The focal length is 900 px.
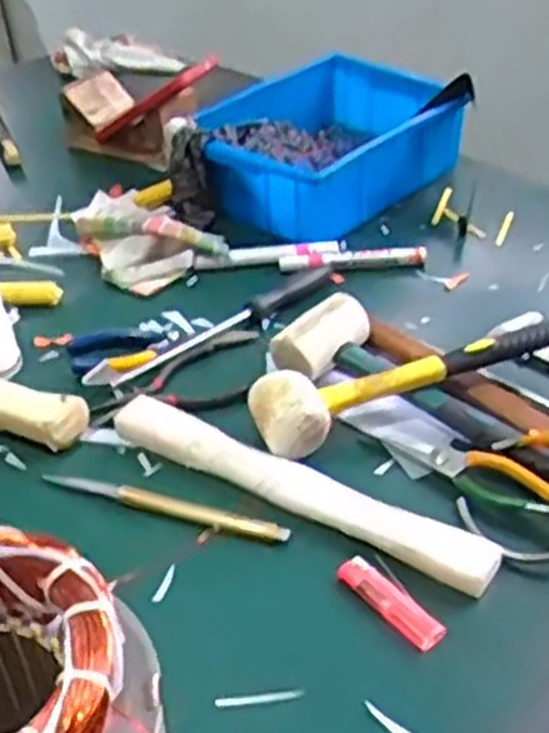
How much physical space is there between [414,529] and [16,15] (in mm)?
2517

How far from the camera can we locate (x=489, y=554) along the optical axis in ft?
1.853

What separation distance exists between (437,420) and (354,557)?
0.155 meters

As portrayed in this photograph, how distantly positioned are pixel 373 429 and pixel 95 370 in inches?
8.89

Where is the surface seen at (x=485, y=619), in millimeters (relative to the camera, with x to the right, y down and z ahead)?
(131, 157, 540)

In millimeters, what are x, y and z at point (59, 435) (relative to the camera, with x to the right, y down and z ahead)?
(-156, 51, 672)

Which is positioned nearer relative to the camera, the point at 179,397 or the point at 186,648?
the point at 186,648

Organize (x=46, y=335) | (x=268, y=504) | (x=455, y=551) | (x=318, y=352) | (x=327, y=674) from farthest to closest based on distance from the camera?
(x=46, y=335) > (x=318, y=352) > (x=268, y=504) > (x=455, y=551) > (x=327, y=674)

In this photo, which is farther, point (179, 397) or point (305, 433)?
point (179, 397)

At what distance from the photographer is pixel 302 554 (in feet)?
1.935

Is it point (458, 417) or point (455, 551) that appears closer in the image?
point (455, 551)

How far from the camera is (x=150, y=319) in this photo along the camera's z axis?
0.825 m

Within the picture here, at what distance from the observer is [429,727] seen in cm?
48.2

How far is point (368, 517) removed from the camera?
59.5 centimetres

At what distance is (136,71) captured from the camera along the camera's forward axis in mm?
1319

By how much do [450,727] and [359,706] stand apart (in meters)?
0.053

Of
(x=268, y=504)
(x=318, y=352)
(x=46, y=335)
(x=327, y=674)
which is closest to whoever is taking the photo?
(x=327, y=674)

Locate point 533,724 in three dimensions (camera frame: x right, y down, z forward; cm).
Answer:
(14.6, 20.2, 48.4)

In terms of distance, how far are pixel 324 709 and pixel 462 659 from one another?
0.287ft

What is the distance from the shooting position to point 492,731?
18.93 inches

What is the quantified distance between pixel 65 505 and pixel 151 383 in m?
0.138

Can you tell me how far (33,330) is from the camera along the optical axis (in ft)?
2.732

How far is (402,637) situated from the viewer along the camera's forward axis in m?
0.532
